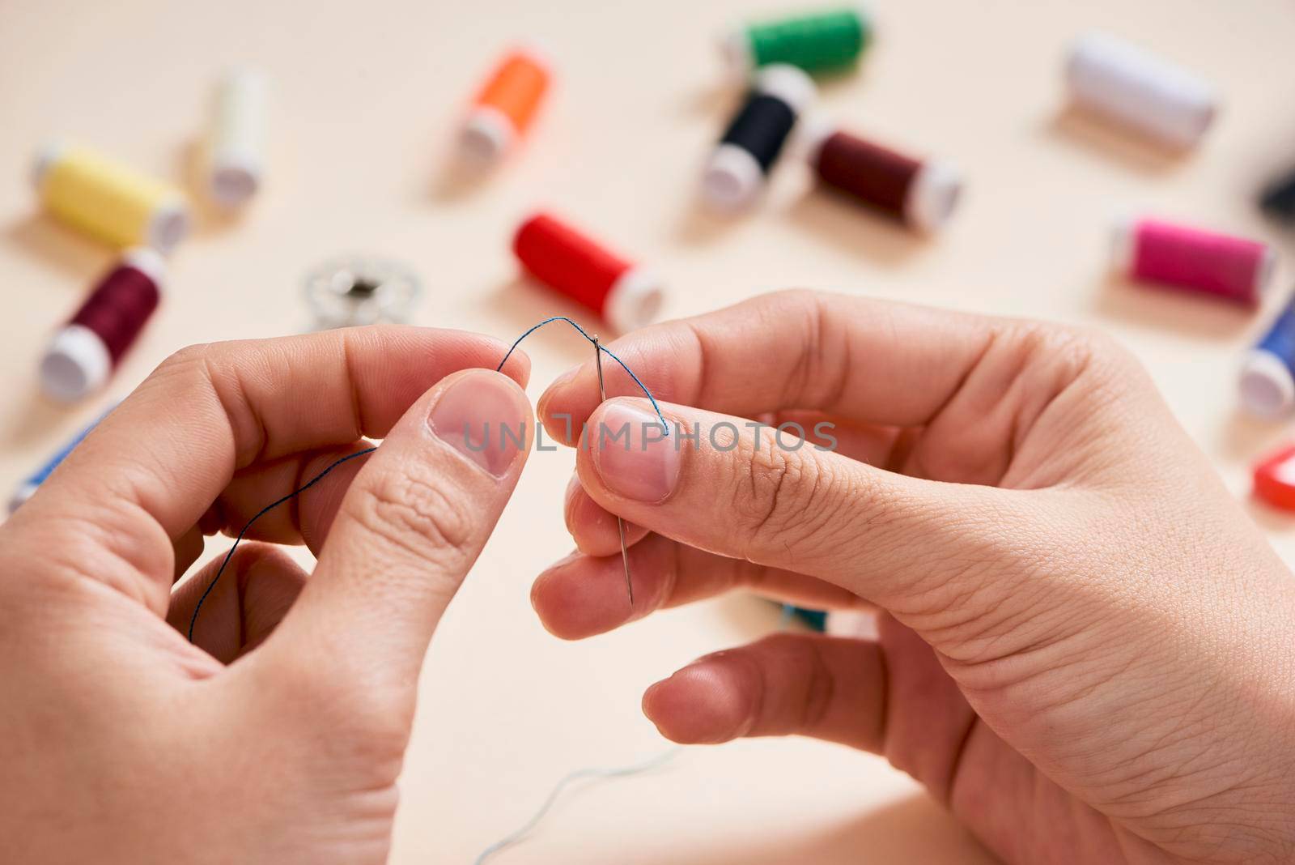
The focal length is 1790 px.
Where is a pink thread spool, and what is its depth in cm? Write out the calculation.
Location: (1193, 259)
Opposite edges: (1114, 242), (1271, 274)
Size in the image = sqrt((1271 - 1114)^2 + (274 - 242)^2) = 160 px
Physical size ≈ 3.4 cm
Distance = focal length * physical size / size in the image = 1790 * 3.4 / 160 = 38.0 cm
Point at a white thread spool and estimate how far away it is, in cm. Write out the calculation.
Location: (1140, 90)
Opposite edges: (1068, 57), (1210, 123)
Size in the image = sqrt((1210 - 1068)^2 + (123 - 57)^2) = 157 px
Physical size ≈ 3.6 cm
Distance = focal length * physical size / size in the image = 1790 * 3.6 / 157 = 41.0 cm
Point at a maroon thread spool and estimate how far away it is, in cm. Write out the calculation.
Location: (103, 326)
Opposite edges: (51, 397), (157, 254)
Size in the image = sqrt((157 - 51)^2 + (397 - 254)^2) = 178 px
Physical size ≈ 3.5 cm
Distance = focal length * physical size / size in the image = 1790 * 3.5 / 178 = 35.2 cm
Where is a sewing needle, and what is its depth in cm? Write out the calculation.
Location: (619, 521)
Opposite edges: (593, 334), (632, 607)
Size in the image = sqrt((632 - 593)^2 + (607 - 334)^2) = 276 px
Physical size ≈ 4.4 cm
Distance = focal length * physical size / size in the image = 1790 * 4.4 / 276 = 28.5 cm
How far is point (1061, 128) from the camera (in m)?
0.42
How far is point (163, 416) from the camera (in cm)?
26.0
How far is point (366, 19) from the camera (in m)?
0.43
